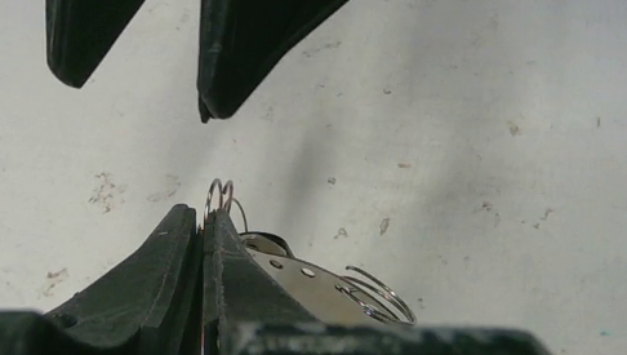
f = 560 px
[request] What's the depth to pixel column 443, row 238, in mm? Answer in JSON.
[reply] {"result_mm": 312}
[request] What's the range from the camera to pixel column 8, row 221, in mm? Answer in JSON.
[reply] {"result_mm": 378}
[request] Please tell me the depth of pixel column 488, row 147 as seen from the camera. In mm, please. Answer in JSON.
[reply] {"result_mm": 340}
